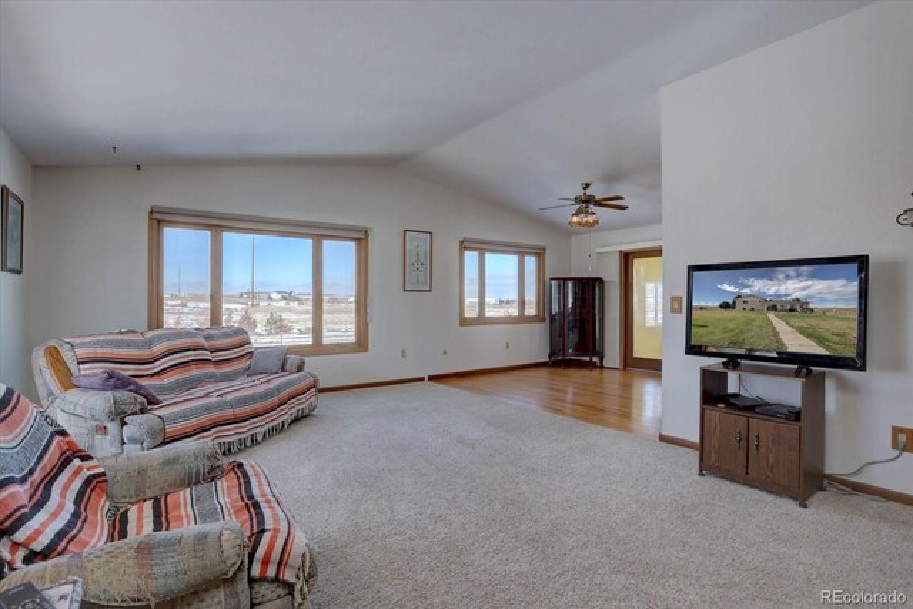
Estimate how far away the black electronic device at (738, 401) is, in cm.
298.4
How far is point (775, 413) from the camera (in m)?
2.742
